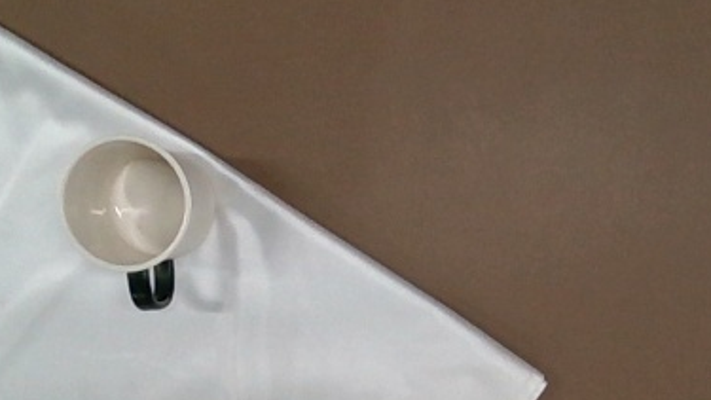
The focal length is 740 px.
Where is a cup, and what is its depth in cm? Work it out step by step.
Position in the image: (135, 198)
Edge pixels: (103, 264), (166, 151)
Size in the image = sqrt((166 - 103)**2 + (264 - 151)**2) = 129 px
Actual size ~ 10.4 cm
Depth = focal length * actual size / size in the image = 740 * 10.4 / 129 = 59.7 cm
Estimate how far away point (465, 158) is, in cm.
59.5
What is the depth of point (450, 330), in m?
0.601
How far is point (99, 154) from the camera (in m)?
0.544
